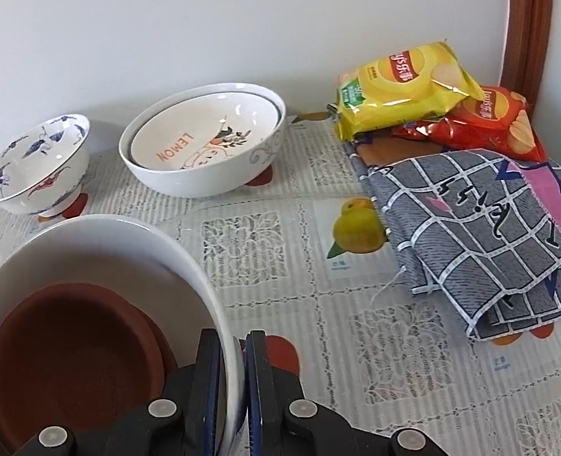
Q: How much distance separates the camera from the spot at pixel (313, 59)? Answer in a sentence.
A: The camera sees the spot at pixel (313, 59) at a depth of 46.0 cm.
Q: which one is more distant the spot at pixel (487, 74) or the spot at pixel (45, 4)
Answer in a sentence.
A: Out of the spot at pixel (487, 74) and the spot at pixel (45, 4), the one further from the camera is the spot at pixel (487, 74).
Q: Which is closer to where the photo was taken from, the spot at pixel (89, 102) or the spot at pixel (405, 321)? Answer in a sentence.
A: From the camera's viewpoint, the closer of the spot at pixel (89, 102) and the spot at pixel (405, 321) is the spot at pixel (405, 321).
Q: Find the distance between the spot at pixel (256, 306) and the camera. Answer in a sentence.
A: Measured from the camera, the spot at pixel (256, 306) is 28.9 cm away.
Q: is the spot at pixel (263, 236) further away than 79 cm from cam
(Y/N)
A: N
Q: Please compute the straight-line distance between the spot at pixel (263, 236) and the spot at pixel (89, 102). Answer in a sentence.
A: The spot at pixel (263, 236) and the spot at pixel (89, 102) are 34.0 cm apart.
